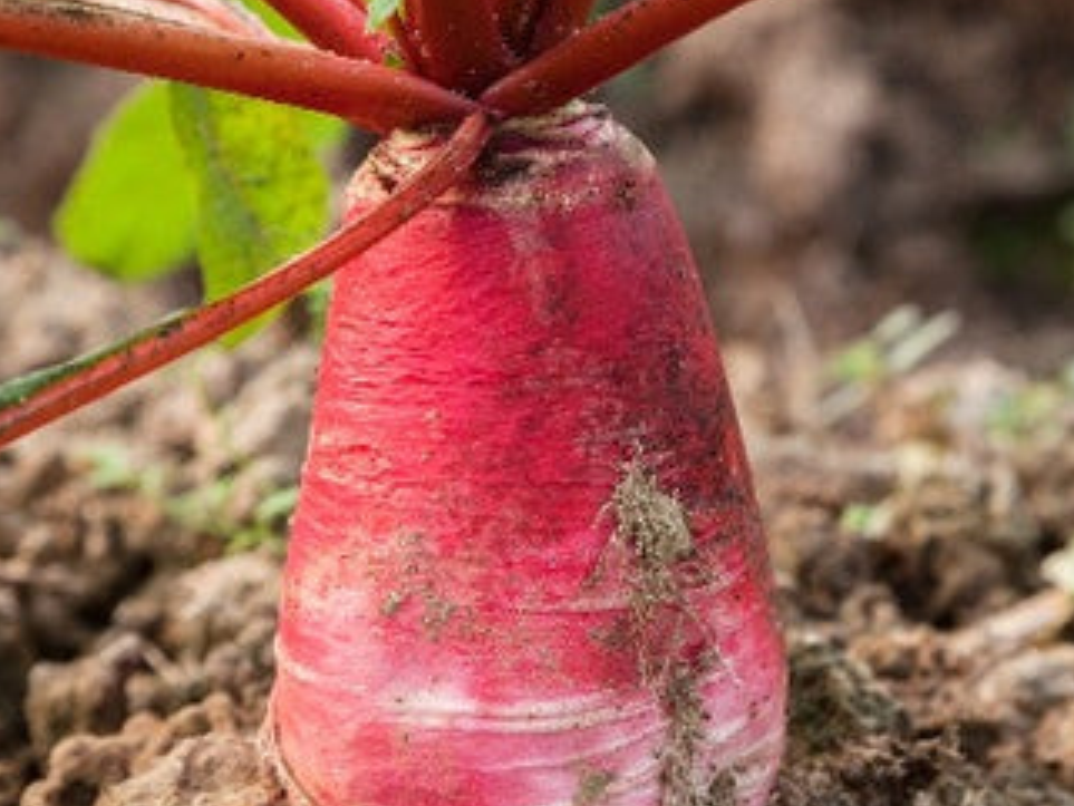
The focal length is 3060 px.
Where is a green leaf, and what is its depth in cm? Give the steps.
Position in the image: (252, 182)
Edges: (242, 98), (262, 322)
Apparent size = sqrt((262 - 242)^2 + (322 - 98)^2) = 225 px
Physical size ≈ 3.7 cm
Depth = focal length * physical size / apparent size = 3060 * 3.7 / 225 = 50.3 cm
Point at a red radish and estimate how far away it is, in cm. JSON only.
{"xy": [526, 563], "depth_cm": 44.9}
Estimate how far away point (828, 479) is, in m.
0.642
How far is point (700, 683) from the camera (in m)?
0.455
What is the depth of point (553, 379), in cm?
45.0
